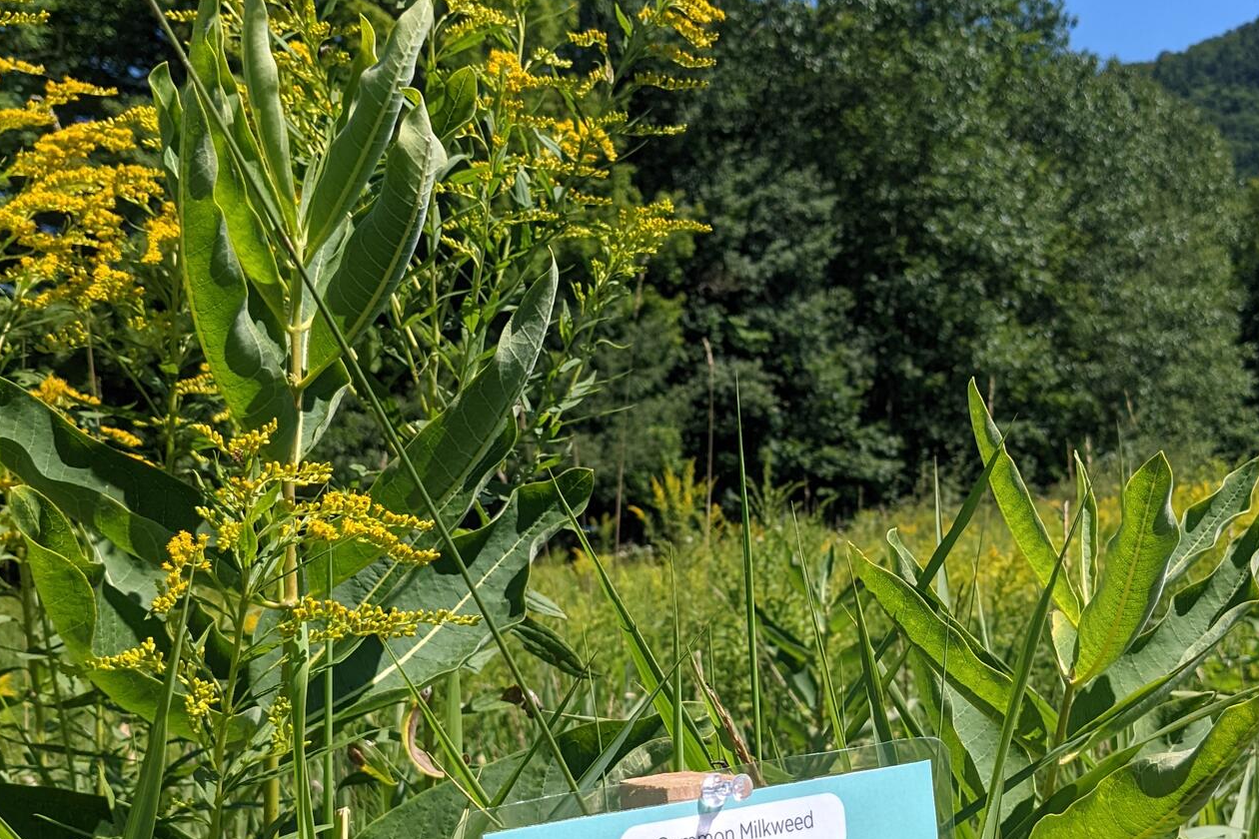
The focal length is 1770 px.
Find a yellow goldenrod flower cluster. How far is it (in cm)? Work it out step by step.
Position in the image: (286, 535)
Edges: (201, 514), (472, 620)
Apparent span = sqrt((472 - 201)**2 + (620 - 514)**2) = 291 px
Real span ~ 16.5 cm
Depth = focal length * real span / apparent span = 1770 * 16.5 / 291 = 100.4 cm
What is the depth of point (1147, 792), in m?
1.063
